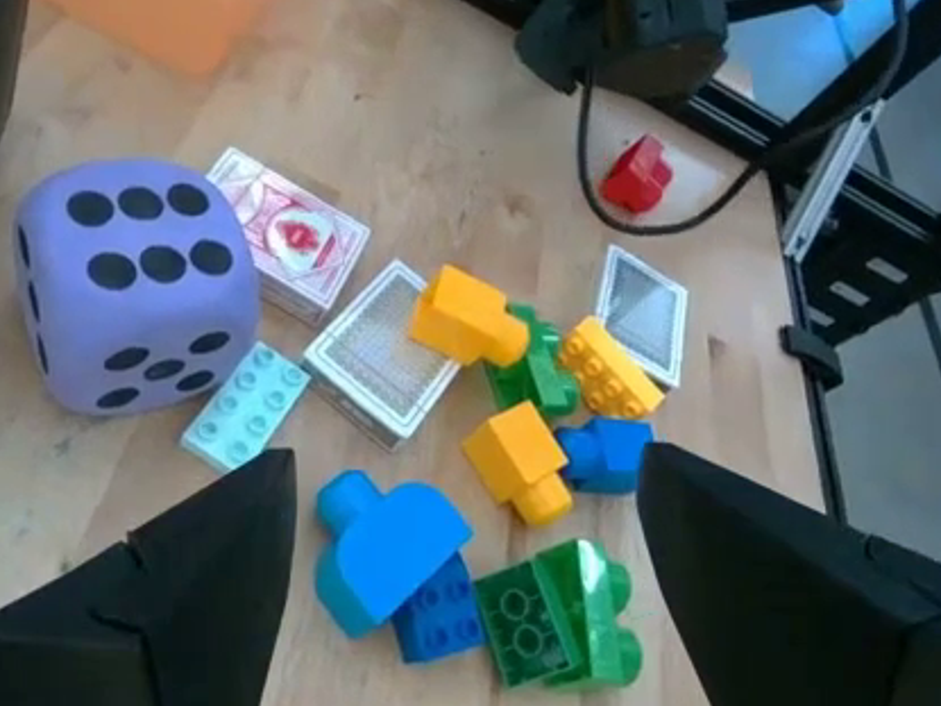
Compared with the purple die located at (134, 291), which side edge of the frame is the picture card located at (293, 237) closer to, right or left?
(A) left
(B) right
B

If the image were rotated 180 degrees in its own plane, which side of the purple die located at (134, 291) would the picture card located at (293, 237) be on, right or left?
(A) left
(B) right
A

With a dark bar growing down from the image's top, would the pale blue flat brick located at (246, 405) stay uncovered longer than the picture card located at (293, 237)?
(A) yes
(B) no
A

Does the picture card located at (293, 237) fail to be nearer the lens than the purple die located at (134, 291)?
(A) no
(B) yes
B

